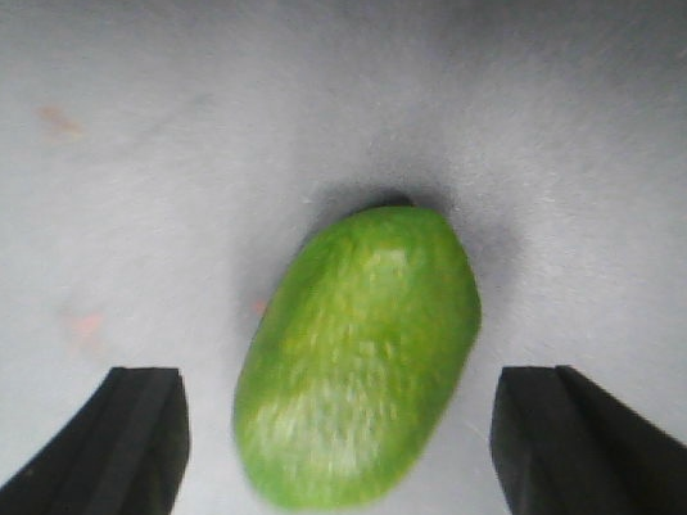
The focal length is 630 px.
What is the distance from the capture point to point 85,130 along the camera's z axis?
0.591ft

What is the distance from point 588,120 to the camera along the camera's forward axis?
0.579ft

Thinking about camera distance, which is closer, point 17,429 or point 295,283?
point 295,283

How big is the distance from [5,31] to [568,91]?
0.156m

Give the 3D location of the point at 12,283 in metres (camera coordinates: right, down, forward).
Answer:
(-0.098, 0.008, 0.189)

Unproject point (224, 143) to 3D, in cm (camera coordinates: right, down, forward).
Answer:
(-3.4, -3.3, 18.0)

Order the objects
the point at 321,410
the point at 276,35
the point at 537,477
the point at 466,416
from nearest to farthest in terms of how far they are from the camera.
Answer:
the point at 537,477 < the point at 321,410 < the point at 276,35 < the point at 466,416

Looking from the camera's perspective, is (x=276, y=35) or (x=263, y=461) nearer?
(x=263, y=461)

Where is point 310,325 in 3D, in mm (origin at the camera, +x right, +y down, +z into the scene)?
(-8, 16, 148)

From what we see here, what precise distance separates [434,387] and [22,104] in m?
0.137

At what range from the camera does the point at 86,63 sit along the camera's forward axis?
17.7cm

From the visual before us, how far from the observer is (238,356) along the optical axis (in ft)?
0.631

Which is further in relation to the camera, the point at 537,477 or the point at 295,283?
the point at 295,283

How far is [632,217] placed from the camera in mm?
182

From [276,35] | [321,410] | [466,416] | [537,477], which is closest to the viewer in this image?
[537,477]

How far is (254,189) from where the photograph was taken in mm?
182

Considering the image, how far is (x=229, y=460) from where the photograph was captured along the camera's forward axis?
19.9cm

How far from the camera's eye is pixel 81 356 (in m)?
0.193

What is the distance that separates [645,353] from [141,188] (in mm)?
155

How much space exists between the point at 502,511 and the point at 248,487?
79mm

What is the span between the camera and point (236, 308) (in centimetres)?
18.9

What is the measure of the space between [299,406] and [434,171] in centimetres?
7.6

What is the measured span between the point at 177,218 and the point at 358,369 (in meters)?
0.076
